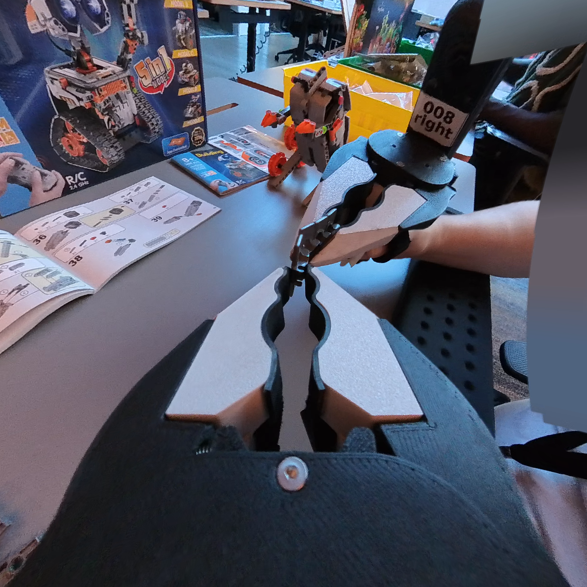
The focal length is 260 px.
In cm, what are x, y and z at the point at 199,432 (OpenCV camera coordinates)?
(-2.2, 3.3, 6.2)

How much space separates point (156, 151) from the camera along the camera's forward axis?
1.334ft

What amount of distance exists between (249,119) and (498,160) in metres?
0.83

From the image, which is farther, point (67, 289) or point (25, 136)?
point (25, 136)

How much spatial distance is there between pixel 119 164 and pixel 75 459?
36.5 cm

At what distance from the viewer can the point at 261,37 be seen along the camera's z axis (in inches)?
149.22

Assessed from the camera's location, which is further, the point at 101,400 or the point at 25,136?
the point at 25,136

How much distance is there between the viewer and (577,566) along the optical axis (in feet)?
0.53

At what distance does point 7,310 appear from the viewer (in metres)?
0.21

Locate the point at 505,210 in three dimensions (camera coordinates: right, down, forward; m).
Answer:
(0.251, -0.098, 0.300)

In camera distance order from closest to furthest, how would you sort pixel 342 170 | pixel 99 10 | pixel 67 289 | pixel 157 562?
pixel 157 562 < pixel 342 170 < pixel 67 289 < pixel 99 10

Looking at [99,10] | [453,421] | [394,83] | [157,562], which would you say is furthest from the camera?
[394,83]

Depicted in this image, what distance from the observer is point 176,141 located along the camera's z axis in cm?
42.7

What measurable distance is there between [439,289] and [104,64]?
46.1 cm

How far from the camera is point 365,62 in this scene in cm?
71.2

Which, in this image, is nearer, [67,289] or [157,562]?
[157,562]

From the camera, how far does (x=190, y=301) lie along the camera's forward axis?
26.4 cm

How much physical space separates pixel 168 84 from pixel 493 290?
1657mm

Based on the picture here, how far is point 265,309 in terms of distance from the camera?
100 mm

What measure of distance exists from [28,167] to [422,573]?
440mm

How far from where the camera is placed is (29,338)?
220 mm

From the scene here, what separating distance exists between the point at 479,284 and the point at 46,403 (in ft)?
1.42

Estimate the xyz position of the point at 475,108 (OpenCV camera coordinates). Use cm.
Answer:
(12.4, -12.6, 17.2)
